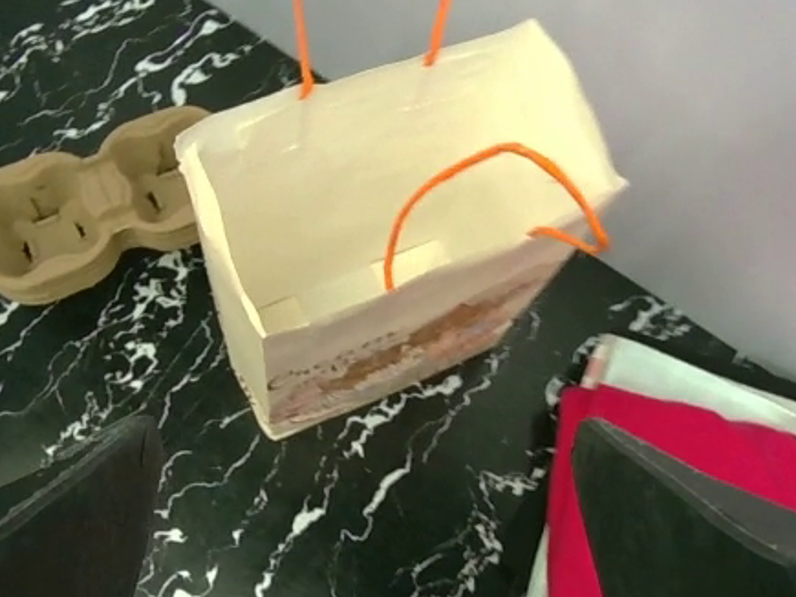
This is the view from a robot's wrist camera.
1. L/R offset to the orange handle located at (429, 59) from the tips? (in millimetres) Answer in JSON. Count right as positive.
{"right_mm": 33}
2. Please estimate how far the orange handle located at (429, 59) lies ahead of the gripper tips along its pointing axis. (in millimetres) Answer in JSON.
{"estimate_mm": 283}
